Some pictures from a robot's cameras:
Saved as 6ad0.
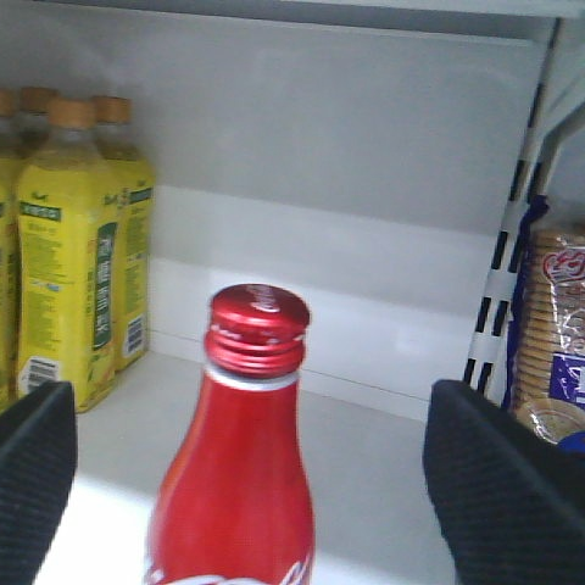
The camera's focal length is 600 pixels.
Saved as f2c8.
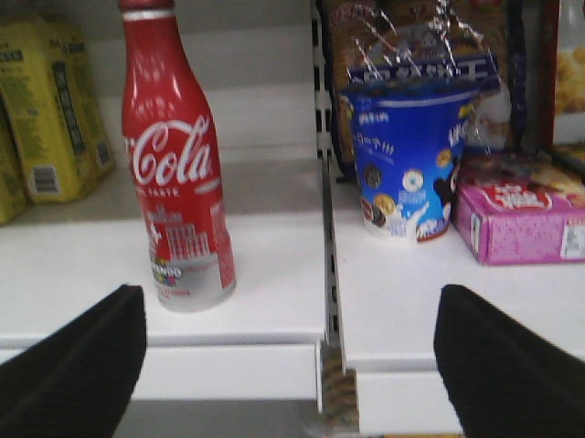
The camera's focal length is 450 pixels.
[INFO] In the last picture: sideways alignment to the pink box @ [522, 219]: Right by 146mm
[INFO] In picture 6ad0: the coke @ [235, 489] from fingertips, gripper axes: Left by 5mm; down by 48mm; forward by 36mm
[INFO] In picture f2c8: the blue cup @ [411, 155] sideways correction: Right by 83mm
